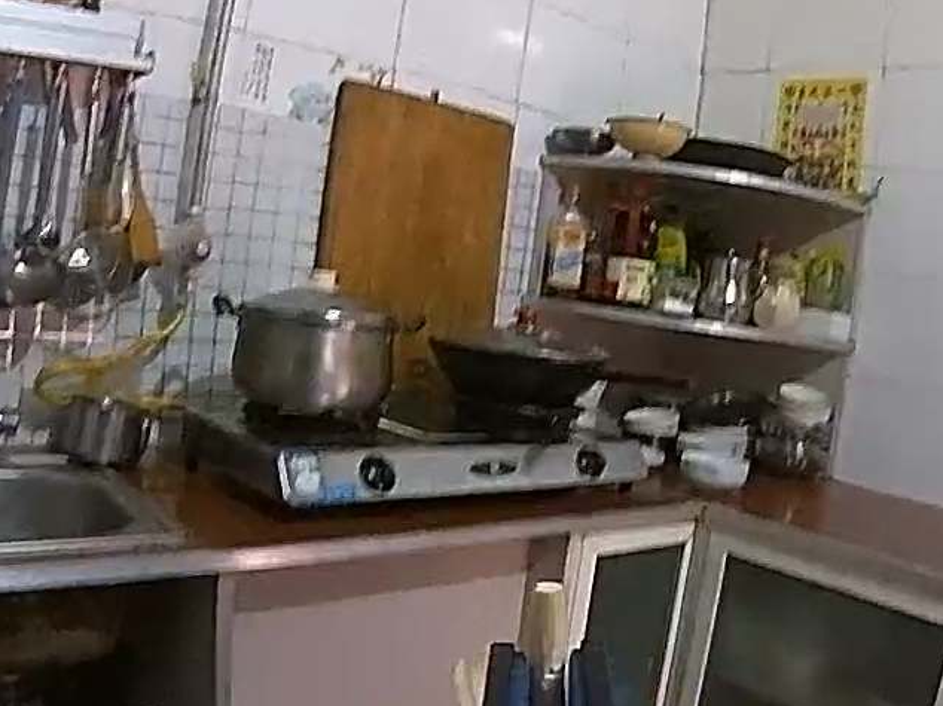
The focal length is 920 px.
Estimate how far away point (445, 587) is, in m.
1.339
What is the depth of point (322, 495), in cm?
116.5
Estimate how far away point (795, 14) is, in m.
2.102
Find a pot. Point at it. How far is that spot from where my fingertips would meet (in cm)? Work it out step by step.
Where the fingertips would meet: at (542, 686), depth ~ 13.1 cm
Pot: at (317, 354), depth ~ 127.2 cm
Forward = object depth - fingertip depth = 127.2 - 13.1 = 114.1 cm
Right of the fingertips ~ -32.1 cm
Down from the fingertips ~ -16.5 cm
Distance = sqrt(forward**2 + right**2 + down**2) = sqrt(114.1**2 + (-32.1)**2 + (-16.5)**2) = 119.7 cm
